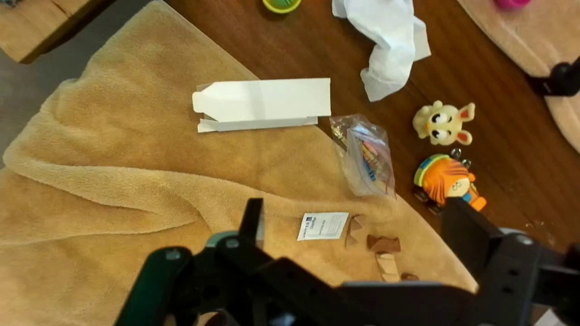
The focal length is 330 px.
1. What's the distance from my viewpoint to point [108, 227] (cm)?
47.4
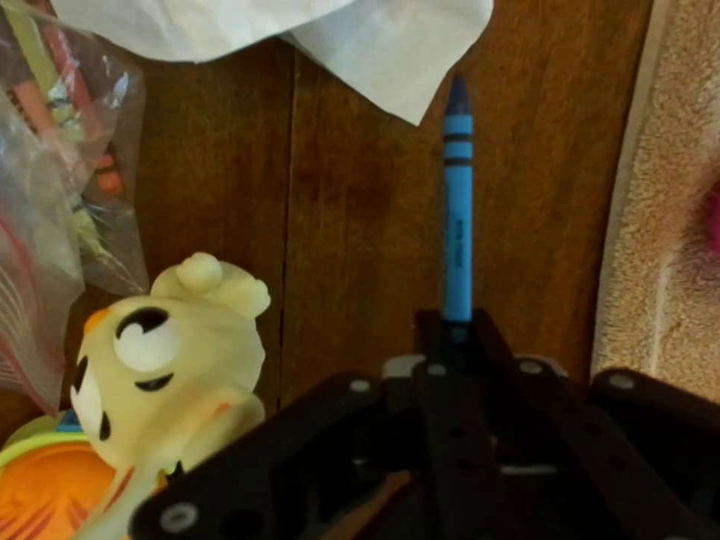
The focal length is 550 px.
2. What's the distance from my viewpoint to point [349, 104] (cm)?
22.0
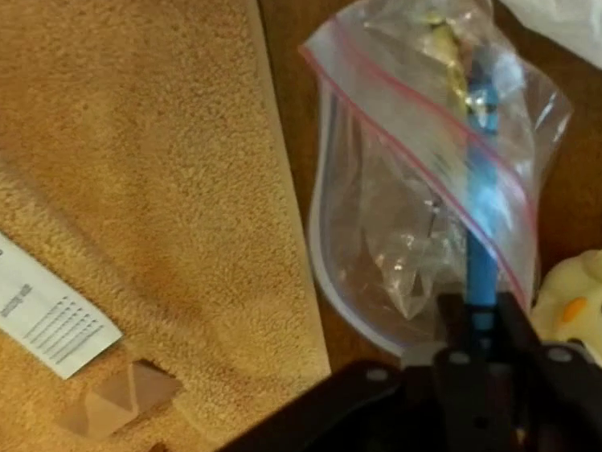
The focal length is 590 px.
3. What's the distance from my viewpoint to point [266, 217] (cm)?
26.8
